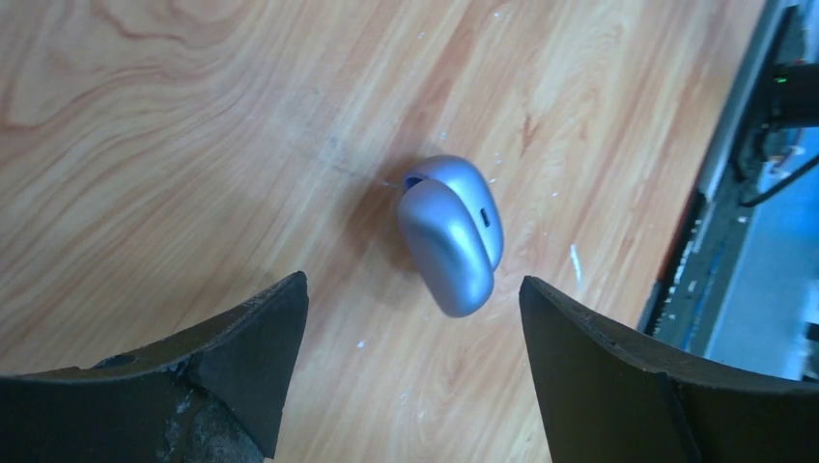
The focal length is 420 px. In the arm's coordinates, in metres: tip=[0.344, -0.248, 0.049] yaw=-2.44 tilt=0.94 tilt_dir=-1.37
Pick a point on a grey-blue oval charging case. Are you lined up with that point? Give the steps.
Grey-blue oval charging case: pixel (447, 209)
Going straight down, the gripper lands at: (362, 266)
Gap right in the picture ≈ 0.016 m
Gap up in the picture ≈ 0.025 m
Picture right, in the arm's axes = (cos(yaw), sin(yaw)) = (cos(-2.44), sin(-2.44)) = (-0.764, -0.645)
Picture up, in the arm's axes = (-sin(yaw), cos(yaw)) = (0.645, -0.764)
Move = gap right × picture right + gap up × picture up = 0.016 × (-0.764, -0.645) + 0.025 × (0.645, -0.764) = (0.004, -0.029) m
Goal = tip + move = (0.344, -0.248) + (0.004, -0.029) = (0.348, -0.277) m
Length of the move = √(0.004² + (-0.029)²) = 0.029 m
Lined up (within 0.02 m)? 0.029 ≥ 0.02, so no
